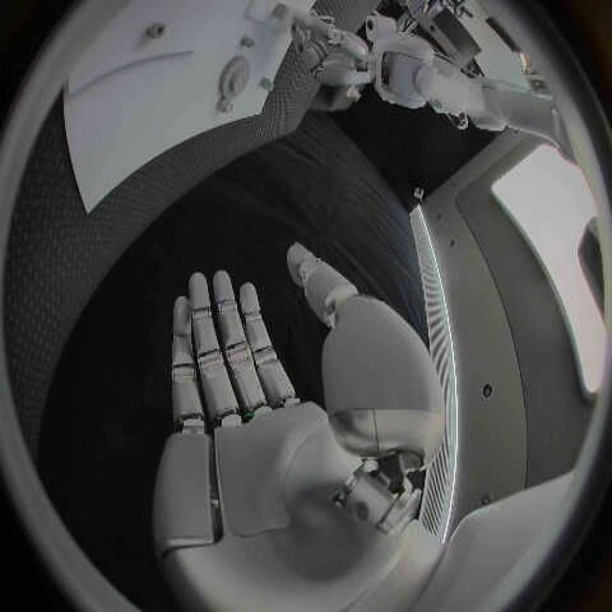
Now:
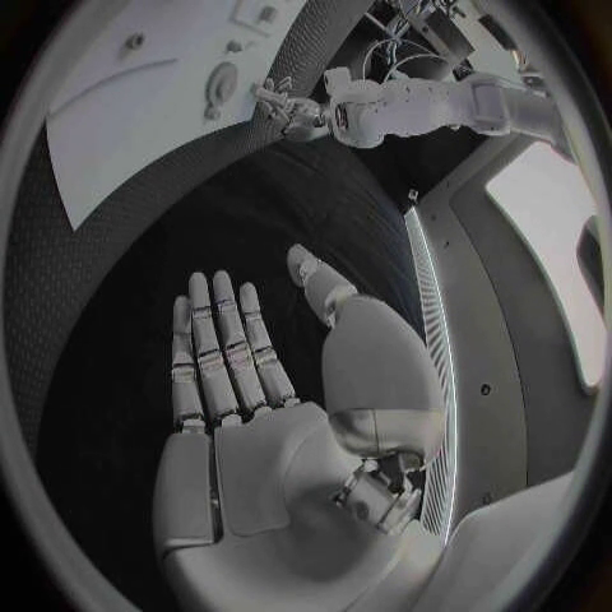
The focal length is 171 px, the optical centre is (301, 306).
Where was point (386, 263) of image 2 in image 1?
[391, 260]
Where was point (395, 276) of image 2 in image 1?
[400, 273]
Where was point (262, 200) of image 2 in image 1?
[268, 195]
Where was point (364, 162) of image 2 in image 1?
[369, 159]
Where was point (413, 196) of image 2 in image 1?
[419, 195]
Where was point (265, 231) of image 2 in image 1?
[272, 225]
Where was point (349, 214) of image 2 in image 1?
[355, 211]
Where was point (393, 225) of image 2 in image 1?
[398, 222]
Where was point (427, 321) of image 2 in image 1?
[431, 321]
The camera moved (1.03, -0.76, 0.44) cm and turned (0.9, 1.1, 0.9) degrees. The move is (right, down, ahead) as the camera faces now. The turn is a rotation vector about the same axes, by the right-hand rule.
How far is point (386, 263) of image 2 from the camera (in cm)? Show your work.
In image 1: (391, 260)
Lens distortion: too large to triangulate
Depth by eye ≈ 137.4 cm
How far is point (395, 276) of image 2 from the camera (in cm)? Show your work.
In image 1: (400, 273)
Lens distortion: too large to triangulate
Depth by eye ≈ 140.4 cm
